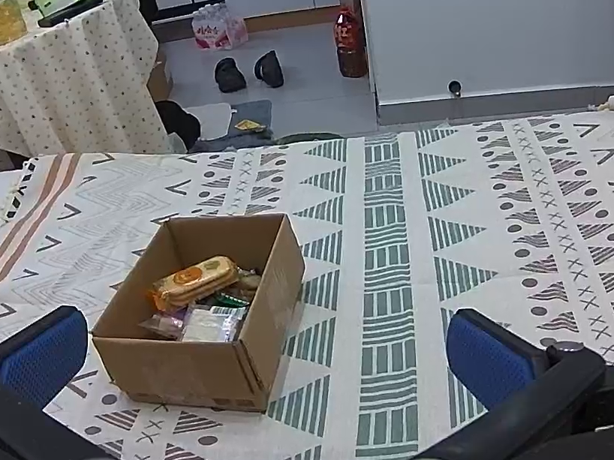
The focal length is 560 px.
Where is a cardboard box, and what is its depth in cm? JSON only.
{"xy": [155, 371], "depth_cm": 48.4}
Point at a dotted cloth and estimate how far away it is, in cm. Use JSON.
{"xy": [67, 86], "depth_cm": 112.1}
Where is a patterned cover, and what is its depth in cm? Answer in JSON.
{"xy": [555, 225], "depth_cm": 62.5}
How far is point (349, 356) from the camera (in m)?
0.536
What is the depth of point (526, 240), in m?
0.620
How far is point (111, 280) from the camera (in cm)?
73.0
